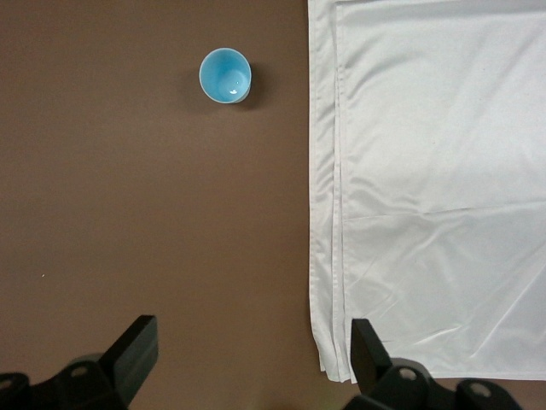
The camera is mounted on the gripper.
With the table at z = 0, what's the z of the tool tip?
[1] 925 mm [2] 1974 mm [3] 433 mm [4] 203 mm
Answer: [3]
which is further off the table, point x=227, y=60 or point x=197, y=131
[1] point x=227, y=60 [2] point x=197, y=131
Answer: [1]
